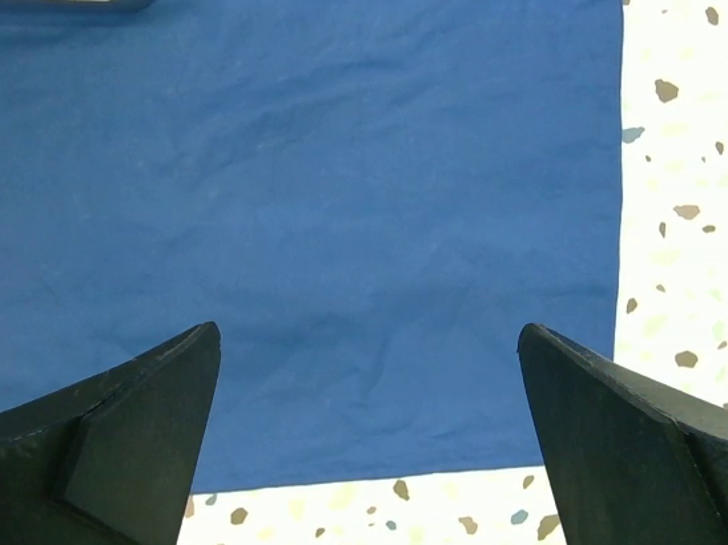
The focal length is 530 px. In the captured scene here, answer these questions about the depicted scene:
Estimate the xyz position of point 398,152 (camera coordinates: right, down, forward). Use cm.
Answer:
(2.4, -8.2, 35.8)

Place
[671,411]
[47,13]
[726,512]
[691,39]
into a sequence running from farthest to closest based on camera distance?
[691,39]
[47,13]
[671,411]
[726,512]

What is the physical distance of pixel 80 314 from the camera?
365 mm

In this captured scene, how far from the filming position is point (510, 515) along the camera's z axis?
16.26 inches

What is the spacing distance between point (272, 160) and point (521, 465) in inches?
11.60

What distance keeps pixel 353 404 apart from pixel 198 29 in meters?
0.278

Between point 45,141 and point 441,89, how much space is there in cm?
26.5

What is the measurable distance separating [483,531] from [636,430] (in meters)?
0.381

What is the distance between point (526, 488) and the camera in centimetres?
41.0

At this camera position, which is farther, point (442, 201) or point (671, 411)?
point (442, 201)

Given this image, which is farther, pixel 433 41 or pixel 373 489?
pixel 373 489

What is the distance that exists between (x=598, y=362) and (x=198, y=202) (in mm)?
303

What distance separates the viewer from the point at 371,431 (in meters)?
0.391

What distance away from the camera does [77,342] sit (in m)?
0.367

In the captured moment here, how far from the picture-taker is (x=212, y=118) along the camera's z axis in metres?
0.350

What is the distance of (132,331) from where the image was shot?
36.8 centimetres

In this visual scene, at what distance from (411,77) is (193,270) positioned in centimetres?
19.9

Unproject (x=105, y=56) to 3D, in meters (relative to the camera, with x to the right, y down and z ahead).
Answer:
(-0.168, -0.141, 0.341)

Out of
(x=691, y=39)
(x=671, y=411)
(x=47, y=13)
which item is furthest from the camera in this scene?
(x=691, y=39)

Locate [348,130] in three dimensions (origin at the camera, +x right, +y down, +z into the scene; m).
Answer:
(-0.011, -0.096, 0.355)

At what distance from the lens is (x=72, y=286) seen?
36.2cm

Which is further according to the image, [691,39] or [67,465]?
[691,39]

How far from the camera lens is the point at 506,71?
35.4cm
